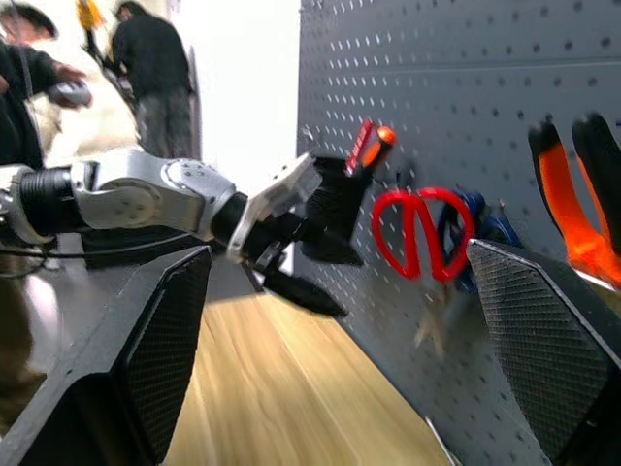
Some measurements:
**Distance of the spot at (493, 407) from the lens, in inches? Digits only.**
13.6

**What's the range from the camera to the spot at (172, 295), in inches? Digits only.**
3.0

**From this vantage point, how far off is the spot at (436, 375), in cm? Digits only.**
41.8

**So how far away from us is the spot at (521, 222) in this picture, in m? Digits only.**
0.293

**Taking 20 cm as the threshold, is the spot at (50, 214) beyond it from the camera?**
Yes.

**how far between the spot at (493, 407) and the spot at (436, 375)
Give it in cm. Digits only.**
7.7

